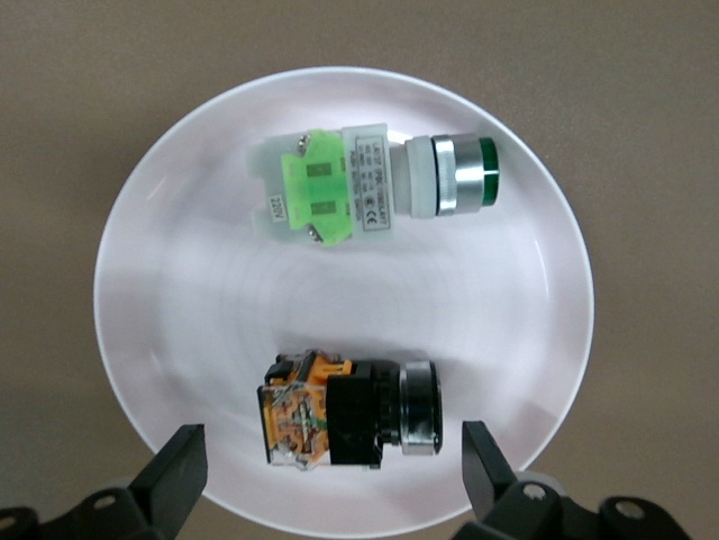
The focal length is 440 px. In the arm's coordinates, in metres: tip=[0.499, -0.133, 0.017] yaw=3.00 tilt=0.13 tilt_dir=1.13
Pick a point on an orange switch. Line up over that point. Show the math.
Orange switch: pixel (348, 411)
Where the gripper would land: (333, 430)
Offset right in the picture ≈ 0.007 m
Offset up in the picture ≈ 0.011 m
Picture right, in the arm's axes = (cos(yaw), sin(yaw)) = (cos(3.00), sin(3.00)) = (-0.990, 0.141)
Picture up, in the arm's axes = (-sin(yaw), cos(yaw)) = (-0.141, -0.990)
Move = offset right · picture right + offset up · picture up = 0.007 · (-0.990, 0.141) + 0.011 · (-0.141, -0.990) = (-0.008, -0.010) m
Target = tip + move = (0.499, -0.133) + (-0.008, -0.010) = (0.491, -0.143) m
Length of the move = √((-0.008)² + (-0.010)²) = 0.013 m
Lined up before the move (within 0.02 m)? 0.013 < 0.02, so yes
